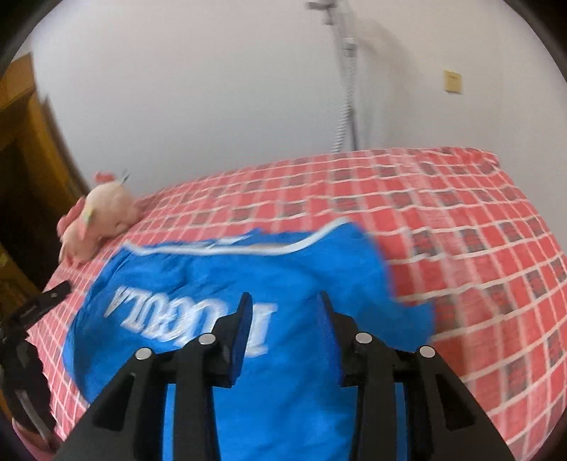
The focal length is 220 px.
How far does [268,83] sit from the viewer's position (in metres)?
0.65

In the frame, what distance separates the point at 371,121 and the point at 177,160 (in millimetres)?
901

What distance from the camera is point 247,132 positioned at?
0.81 m

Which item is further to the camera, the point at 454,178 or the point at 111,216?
the point at 111,216

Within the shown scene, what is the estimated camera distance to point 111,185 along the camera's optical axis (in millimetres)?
445

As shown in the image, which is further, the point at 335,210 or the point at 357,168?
the point at 357,168

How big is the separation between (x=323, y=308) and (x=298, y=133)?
0.82 metres

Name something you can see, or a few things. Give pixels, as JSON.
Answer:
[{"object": "blue jacket", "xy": [220, 276]}]

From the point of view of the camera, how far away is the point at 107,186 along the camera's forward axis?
17.20 inches

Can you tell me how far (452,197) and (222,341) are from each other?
381 millimetres

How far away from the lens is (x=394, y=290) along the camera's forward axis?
0.20 meters

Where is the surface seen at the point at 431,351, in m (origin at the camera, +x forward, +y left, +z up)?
(0.061, -0.056, -0.042)

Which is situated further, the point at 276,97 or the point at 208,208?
the point at 276,97

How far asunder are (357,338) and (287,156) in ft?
2.87

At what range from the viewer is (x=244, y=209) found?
387 millimetres

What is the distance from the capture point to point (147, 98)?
0.71m

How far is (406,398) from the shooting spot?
0.179ft

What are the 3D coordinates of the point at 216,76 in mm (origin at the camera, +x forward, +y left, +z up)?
(643, 262, 643)
